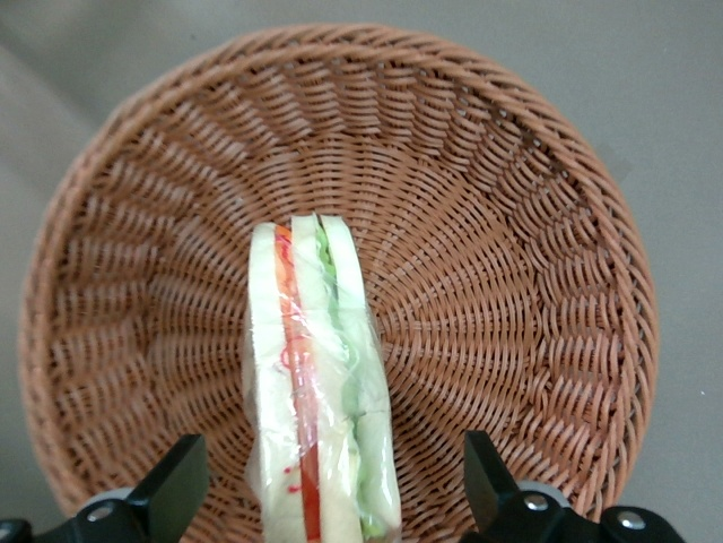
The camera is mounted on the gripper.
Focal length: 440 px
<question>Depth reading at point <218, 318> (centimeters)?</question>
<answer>24.1 centimetres</answer>
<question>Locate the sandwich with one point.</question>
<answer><318, 385></answer>
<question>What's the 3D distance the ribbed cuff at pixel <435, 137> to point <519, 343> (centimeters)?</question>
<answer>ribbed cuff not visible</answer>
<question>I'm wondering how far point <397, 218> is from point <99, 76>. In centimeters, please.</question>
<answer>19.3 centimetres</answer>
